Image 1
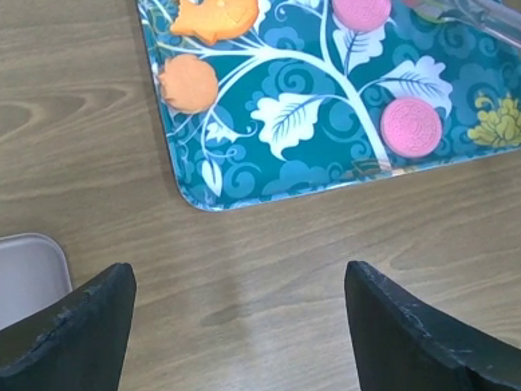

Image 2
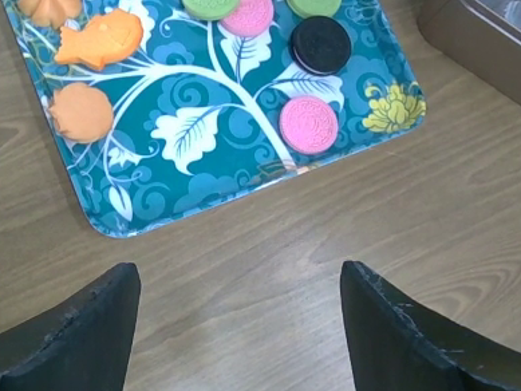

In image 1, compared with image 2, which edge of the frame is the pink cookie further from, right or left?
left

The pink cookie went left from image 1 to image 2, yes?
yes

